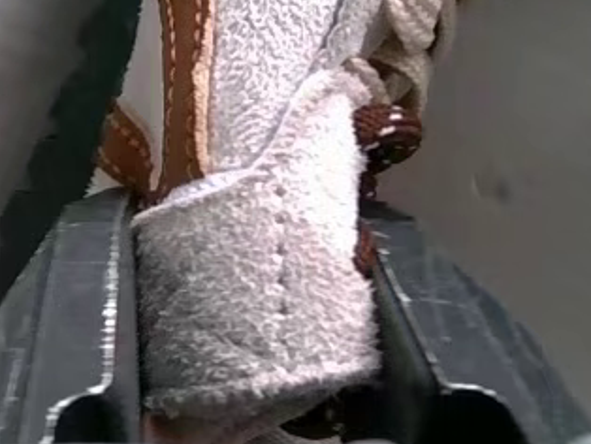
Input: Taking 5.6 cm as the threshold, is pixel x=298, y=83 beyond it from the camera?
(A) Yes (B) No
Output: (A)
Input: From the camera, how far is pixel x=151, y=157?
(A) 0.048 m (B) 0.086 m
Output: (B)
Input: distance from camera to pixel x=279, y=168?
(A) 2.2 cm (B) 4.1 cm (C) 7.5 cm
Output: (C)
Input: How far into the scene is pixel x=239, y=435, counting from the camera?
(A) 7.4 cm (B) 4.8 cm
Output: (A)
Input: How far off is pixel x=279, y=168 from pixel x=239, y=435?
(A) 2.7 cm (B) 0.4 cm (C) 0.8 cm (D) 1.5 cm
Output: (A)
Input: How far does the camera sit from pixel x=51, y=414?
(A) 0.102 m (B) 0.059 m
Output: (B)
